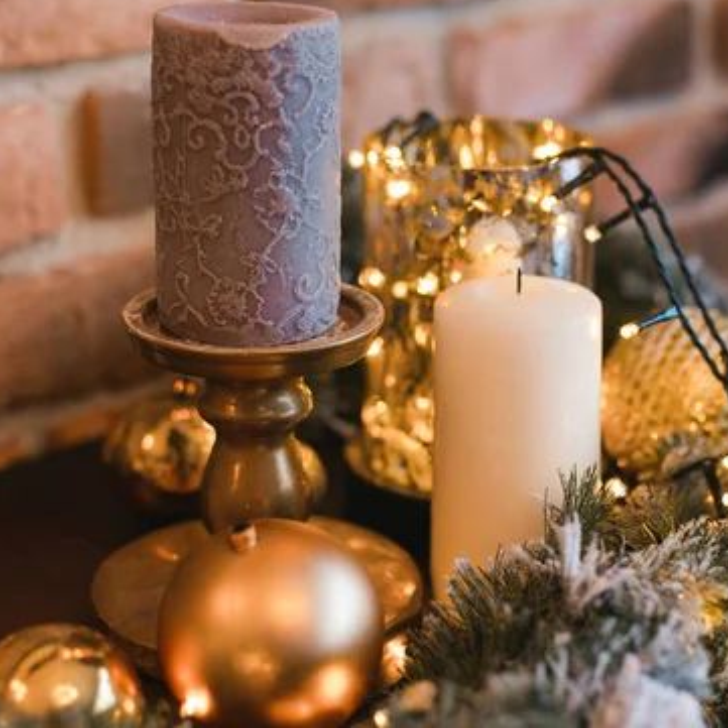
Give the depth of the white pillar candle at pixel (509, 410) relative to the camera.
A) 42.7cm
B) 86.1cm
B
How much jaw opening does the white pillar candle at pixel (509, 410) require?
A) 3.6cm
B) 11.1cm
C) 6.4cm
C
How much is the width of the gray lace-patterned candle at pixel (247, 172)?
A) 6.8cm
B) 4.5cm
A
How far does the gray lace-patterned candle at pixel (247, 172) sit from the white pillar candle at pixel (509, 410)?
A) 13.8cm
B) 9.1cm
C) 31.3cm
D) 20.8cm
A
